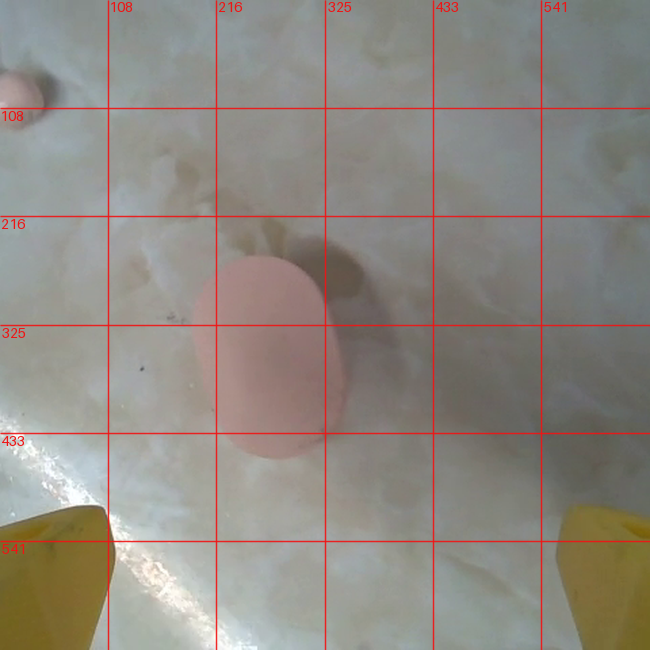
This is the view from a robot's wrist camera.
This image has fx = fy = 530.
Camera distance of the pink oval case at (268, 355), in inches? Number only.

6.9

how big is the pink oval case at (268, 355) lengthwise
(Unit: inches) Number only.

2.7

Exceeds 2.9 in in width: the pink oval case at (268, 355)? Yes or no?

no

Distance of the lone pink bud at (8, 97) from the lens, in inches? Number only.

6.9

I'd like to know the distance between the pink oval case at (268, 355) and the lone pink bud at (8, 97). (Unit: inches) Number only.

4.8

